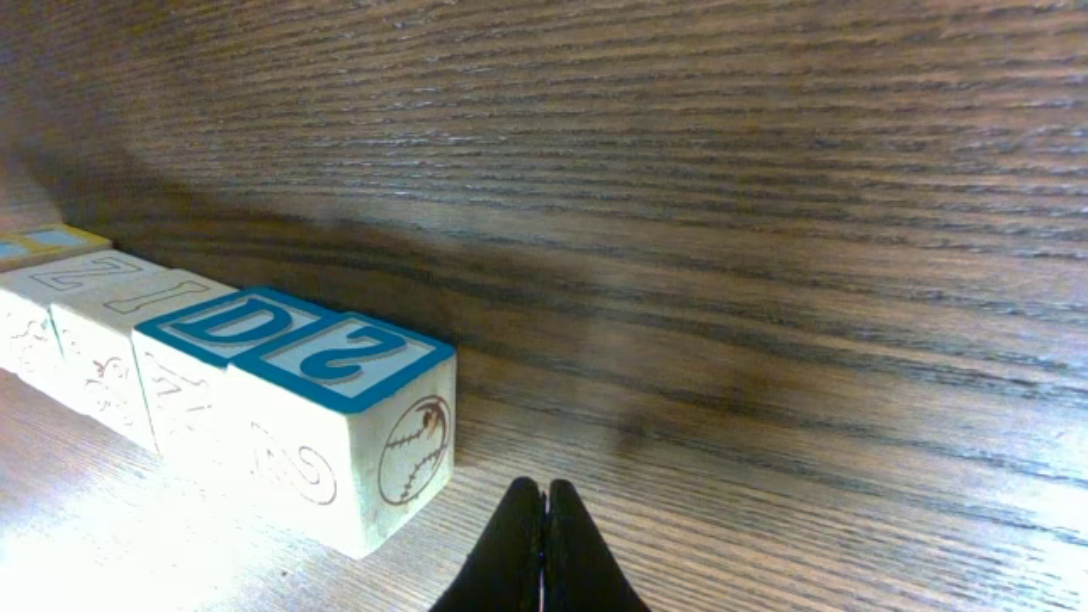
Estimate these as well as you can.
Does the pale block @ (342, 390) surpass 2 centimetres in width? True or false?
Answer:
True.
